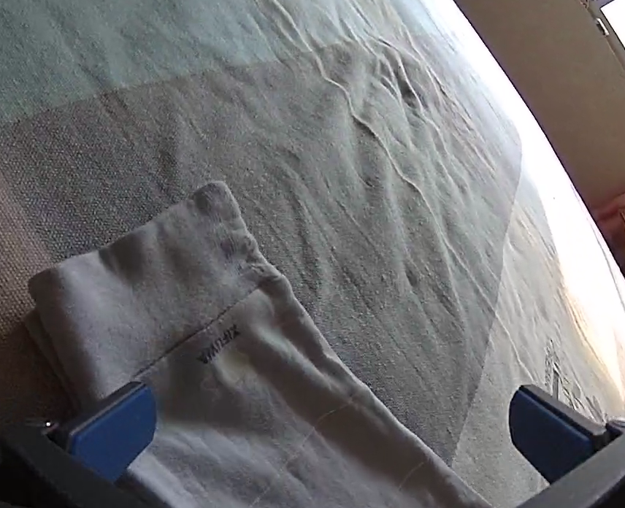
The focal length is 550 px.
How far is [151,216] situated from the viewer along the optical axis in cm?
17.7

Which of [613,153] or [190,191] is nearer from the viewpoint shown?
[190,191]

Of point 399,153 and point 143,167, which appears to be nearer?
point 143,167

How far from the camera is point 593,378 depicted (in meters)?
0.550

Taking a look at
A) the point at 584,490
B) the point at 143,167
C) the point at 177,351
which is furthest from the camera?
the point at 143,167

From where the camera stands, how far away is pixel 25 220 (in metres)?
0.140

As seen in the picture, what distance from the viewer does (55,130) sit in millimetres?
160

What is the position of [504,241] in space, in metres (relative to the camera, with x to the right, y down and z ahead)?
(0.173, -0.012, 0.473)

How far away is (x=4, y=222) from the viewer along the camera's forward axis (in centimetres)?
13.4

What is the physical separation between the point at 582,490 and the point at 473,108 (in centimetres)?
64.9

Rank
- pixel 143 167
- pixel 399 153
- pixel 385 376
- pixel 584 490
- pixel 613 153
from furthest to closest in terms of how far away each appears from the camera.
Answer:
pixel 613 153 > pixel 399 153 > pixel 385 376 > pixel 143 167 > pixel 584 490

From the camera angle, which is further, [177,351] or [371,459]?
[371,459]

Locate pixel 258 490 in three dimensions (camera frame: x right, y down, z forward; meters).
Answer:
(-0.017, 0.070, 0.151)

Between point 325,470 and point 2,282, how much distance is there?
11.7 centimetres

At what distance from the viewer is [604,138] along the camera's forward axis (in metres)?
2.295

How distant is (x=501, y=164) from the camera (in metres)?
0.625

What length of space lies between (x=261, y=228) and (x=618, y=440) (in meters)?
0.161

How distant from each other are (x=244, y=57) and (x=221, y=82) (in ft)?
0.114

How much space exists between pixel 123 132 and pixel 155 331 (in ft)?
0.257

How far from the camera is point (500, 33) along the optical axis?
2.273 meters

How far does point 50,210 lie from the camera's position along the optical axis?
0.485 feet

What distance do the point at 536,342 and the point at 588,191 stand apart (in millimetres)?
2335

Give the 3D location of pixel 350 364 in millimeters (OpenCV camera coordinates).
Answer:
(15, 45, 219)
